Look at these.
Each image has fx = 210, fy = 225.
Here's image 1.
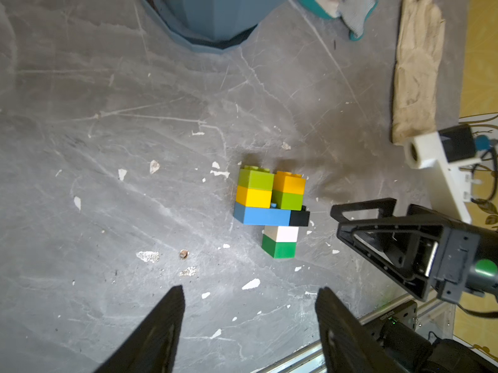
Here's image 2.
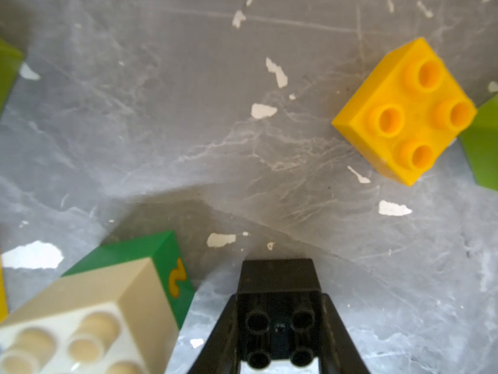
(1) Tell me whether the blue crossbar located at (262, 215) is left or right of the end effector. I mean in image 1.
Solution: Horizontally, the blue crossbar located at (262, 215) is offset from the gripper to the right.
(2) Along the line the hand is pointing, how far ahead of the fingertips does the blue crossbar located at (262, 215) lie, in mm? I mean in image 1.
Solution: Along where the gripper points, the separation between its tips and the blue crossbar located at (262, 215) is 137 mm.
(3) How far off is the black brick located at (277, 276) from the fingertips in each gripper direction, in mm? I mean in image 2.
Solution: I can touch the black brick located at (277, 276) with my fingertips by moving 0 mm right, 17 mm up and 1 mm back.
